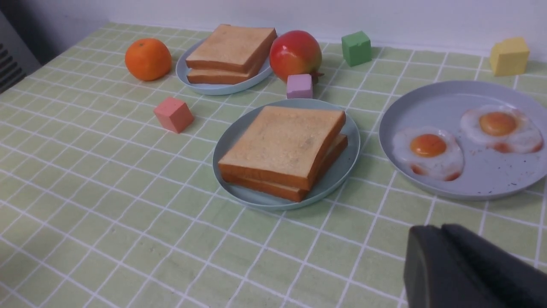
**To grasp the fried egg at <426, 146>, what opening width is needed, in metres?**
~0.080 metres.

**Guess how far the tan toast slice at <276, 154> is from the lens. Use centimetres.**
~43.3 centimetres.

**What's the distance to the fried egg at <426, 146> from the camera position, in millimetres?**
~447 millimetres.

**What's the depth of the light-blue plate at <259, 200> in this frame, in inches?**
~17.7 inches.

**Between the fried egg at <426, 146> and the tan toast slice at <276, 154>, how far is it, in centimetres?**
~17.3 centimetres.

